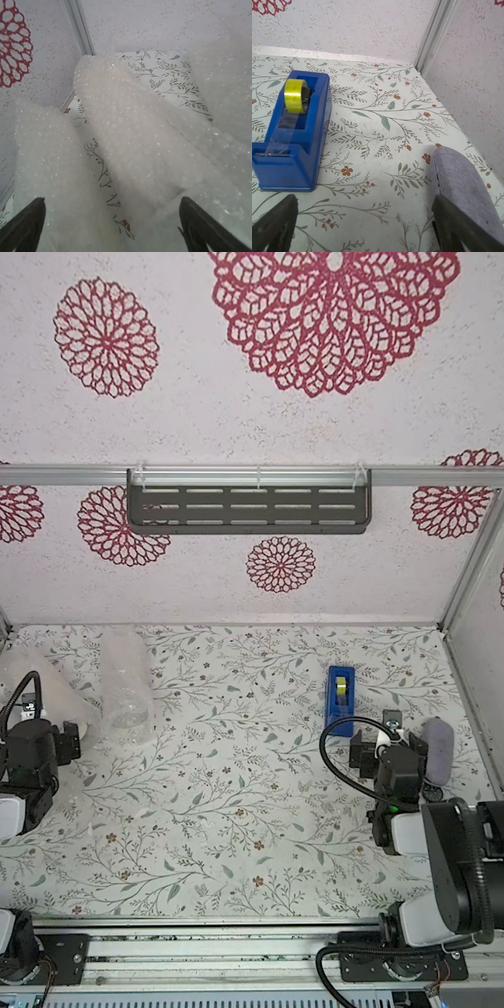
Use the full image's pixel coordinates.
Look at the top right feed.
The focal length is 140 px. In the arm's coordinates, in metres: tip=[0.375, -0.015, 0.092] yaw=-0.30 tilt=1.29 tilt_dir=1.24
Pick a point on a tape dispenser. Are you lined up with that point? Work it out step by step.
Tape dispenser: at (295, 135)
Spot straight below the gripper: (358, 233)
Offset right in the picture ≈ -0.079 m
Offset up in the picture ≈ 0.072 m
Picture right, in the arm's axes = (cos(yaw), sin(yaw)) = (cos(-0.30), sin(-0.30)) = (0.955, -0.296)
Picture up, in the arm's axes = (-sin(yaw), cos(yaw)) = (0.296, 0.955)
Move = offset right × picture right + offset up × picture up = -0.079 × (0.955, -0.296) + 0.072 × (0.296, 0.955) = (-0.054, 0.092) m
New position = tip + move = (0.375, -0.015) + (-0.054, 0.092) = (0.321, 0.077) m
Distance to move = √((-0.054)² + 0.092²) = 0.107 m
Lined up (within 0.02 m)? 0.107 ≥ 0.02, so no
